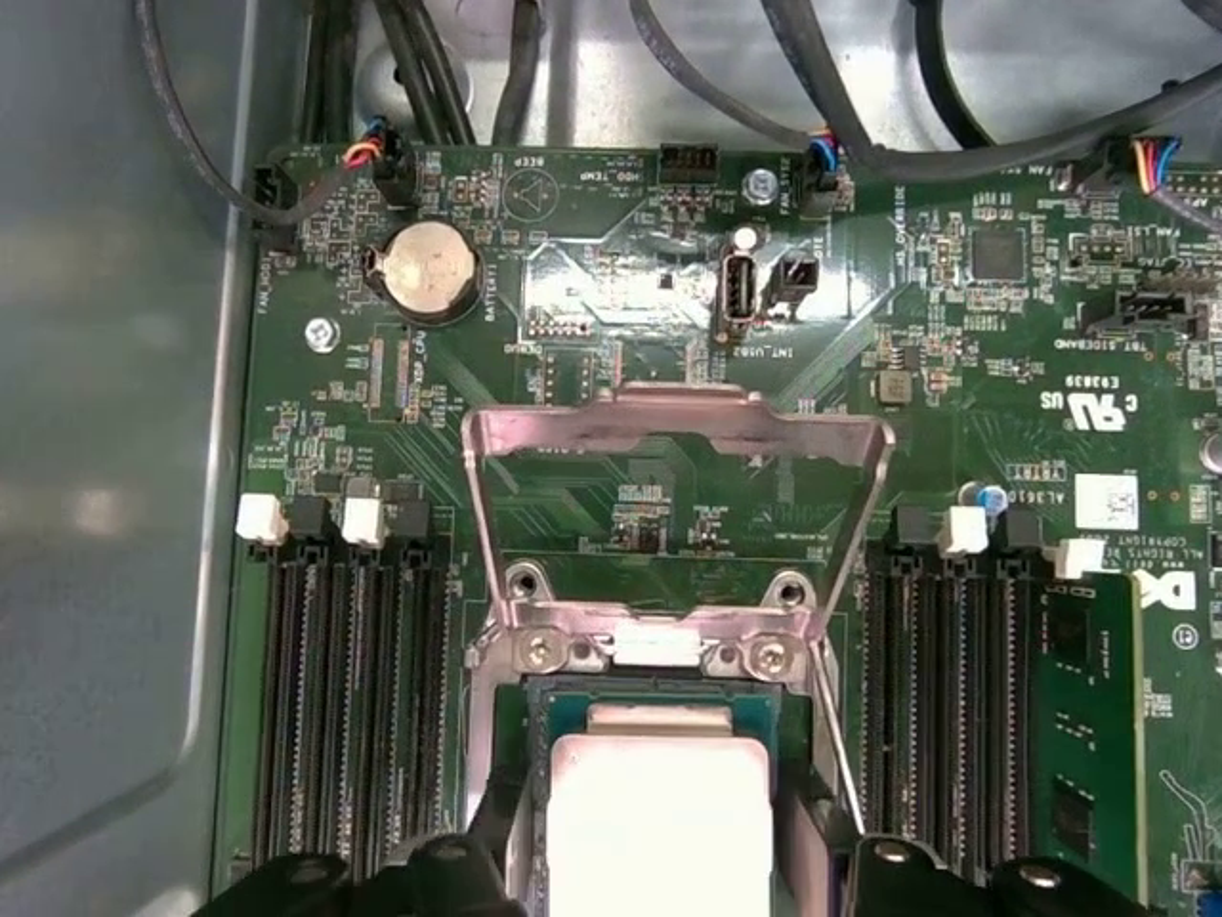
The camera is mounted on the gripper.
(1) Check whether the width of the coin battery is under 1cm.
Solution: Nope
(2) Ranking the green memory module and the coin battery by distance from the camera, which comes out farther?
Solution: It's the coin battery.
